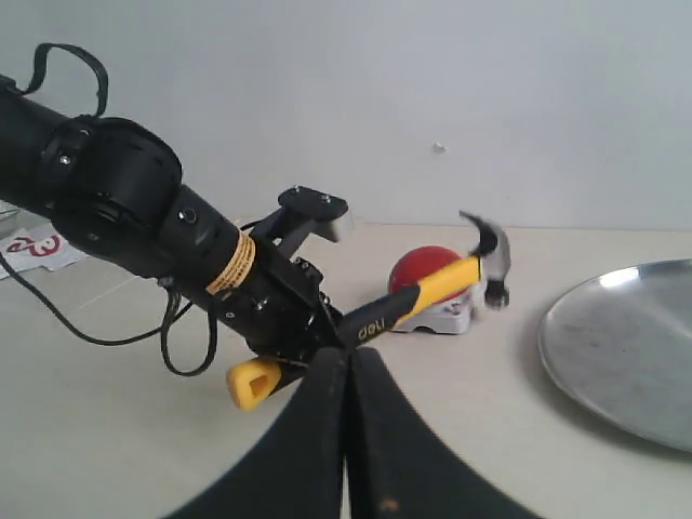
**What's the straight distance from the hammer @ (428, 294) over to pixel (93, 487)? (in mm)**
336 mm.

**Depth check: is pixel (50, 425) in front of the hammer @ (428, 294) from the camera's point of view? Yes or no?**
No.

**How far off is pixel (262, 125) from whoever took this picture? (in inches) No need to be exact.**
35 in.

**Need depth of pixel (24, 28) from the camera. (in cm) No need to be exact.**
104 cm.

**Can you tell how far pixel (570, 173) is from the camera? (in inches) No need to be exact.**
26 in.

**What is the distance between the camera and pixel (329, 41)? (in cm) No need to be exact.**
75 cm.

